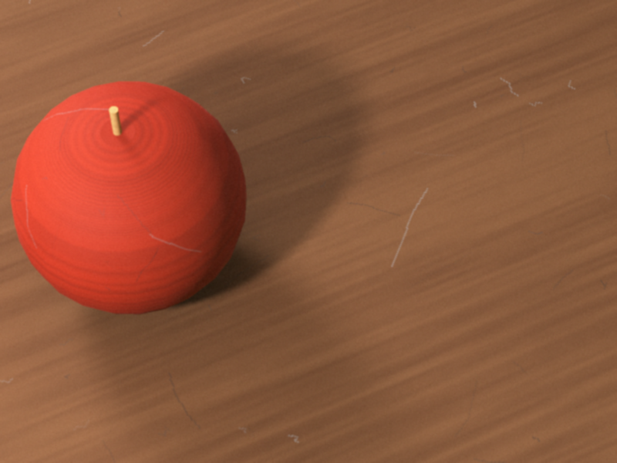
Which of these two is further from the camera: the spot at (119,216), the spot at (389,106)? -> the spot at (389,106)
Which of these two is further from the camera: the spot at (85,160), the spot at (544,118)? -> the spot at (544,118)
How far does the camera sit from the spot at (568,449)? -> 54.6cm
The spot at (389,106) to the spot at (119,216), how far? -> 12.7cm
The spot at (322,290) — depth? -> 58.0cm
Measure how far the spot at (544,118) and the spot at (2,165) are from each other. -> 17.7cm
